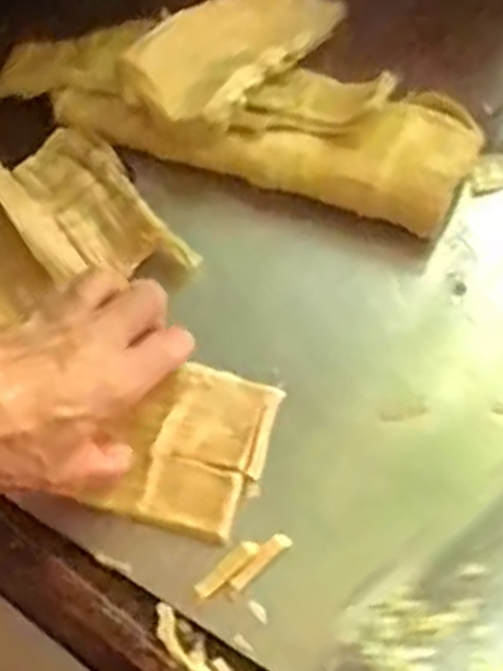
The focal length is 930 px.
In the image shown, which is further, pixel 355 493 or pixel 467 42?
pixel 467 42

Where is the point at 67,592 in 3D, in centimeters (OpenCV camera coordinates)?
(-8.4, 11.8, 42.1)

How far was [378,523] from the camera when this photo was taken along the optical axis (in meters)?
0.427

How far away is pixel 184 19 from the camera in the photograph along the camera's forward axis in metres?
0.529

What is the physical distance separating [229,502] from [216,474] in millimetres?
15

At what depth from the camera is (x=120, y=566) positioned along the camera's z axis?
1.384 feet

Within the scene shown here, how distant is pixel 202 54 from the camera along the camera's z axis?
1.717 feet

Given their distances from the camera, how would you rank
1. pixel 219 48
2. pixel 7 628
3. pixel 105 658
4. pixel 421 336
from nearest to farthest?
1. pixel 105 658
2. pixel 421 336
3. pixel 219 48
4. pixel 7 628

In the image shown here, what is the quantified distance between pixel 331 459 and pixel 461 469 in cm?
6.2

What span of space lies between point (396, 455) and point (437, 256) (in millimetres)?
117

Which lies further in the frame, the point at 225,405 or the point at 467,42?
the point at 467,42

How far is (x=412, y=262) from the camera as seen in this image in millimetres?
498

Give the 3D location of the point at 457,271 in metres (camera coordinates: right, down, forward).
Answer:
(0.110, -0.034, 0.493)

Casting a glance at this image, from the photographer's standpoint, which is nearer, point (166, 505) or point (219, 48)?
point (166, 505)

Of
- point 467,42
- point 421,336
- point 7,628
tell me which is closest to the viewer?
point 421,336

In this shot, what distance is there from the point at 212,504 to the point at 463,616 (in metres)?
0.144

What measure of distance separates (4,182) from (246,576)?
0.238 m

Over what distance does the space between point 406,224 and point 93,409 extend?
201mm

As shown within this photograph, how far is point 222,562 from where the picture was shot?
1.376 ft

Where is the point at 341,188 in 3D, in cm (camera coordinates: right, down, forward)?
(4.7, -7.6, 48.9)

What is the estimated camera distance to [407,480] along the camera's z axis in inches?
17.12

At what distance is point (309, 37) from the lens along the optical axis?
0.532 metres

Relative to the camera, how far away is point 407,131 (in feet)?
1.686
